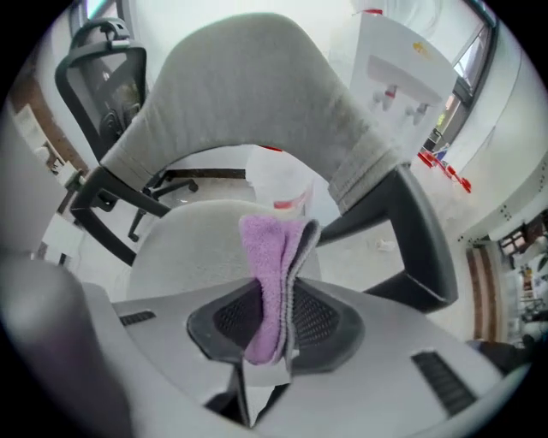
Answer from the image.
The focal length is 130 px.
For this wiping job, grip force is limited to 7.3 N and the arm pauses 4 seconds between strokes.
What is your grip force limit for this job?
My grip force limit is 7.3 N.
In terms of depth, which comes first from the camera: pixel (201, 286) or pixel (205, 195)?
Pretty sure it's pixel (201, 286).
Say the depth of pixel (219, 104).
About 181 mm.
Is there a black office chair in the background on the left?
Yes, there is.
How far away does pixel (374, 258) sit from the point where this was shot?
Roughly 634 mm from the viewpoint.
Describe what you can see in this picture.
A gripper holds a purple and grey cloth in front of a light grey chair with dark armrests, with a black office chair and a white water dispenser behind it in a bright room.
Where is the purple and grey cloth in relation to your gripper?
Between the gripper's dark jaws.
Estimate the extra distance from the camera to pixel (269, 187) compared with the seat at (188, 239).
Pixel (269, 187) is farther by 241 mm.
